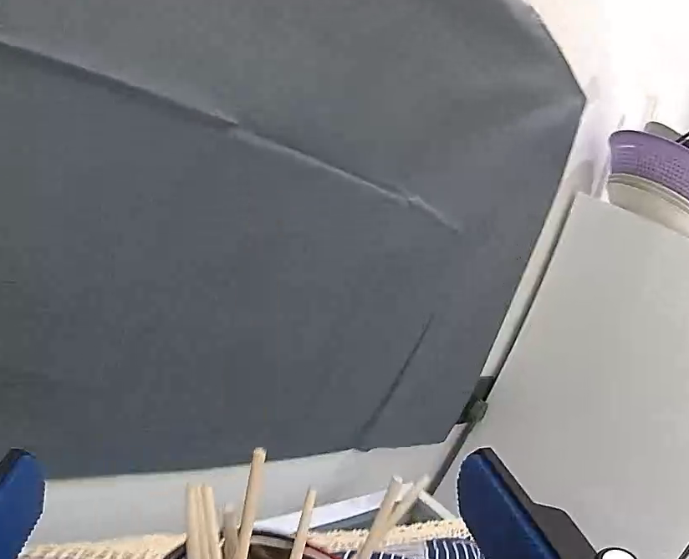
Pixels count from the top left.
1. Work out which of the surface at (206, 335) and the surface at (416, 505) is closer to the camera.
The surface at (206, 335)
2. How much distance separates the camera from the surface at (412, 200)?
0.512m
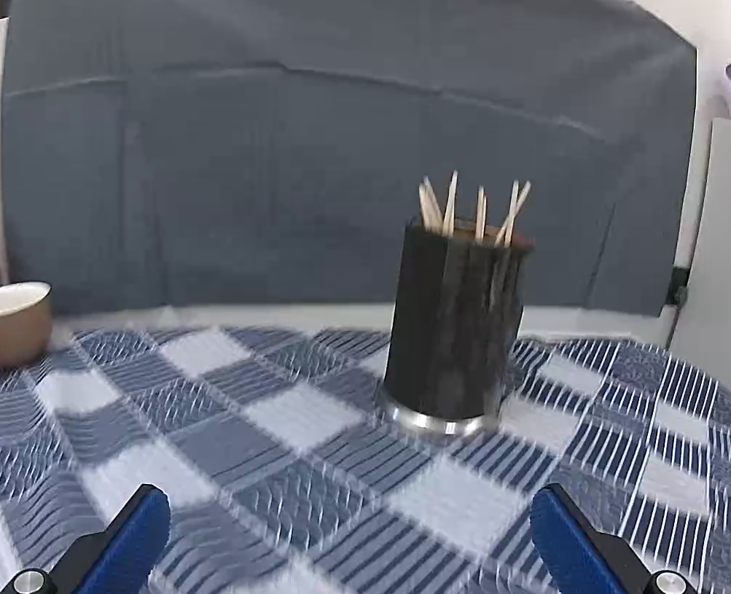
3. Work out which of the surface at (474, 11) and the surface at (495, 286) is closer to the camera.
The surface at (495, 286)
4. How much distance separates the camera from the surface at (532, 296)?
0.706m
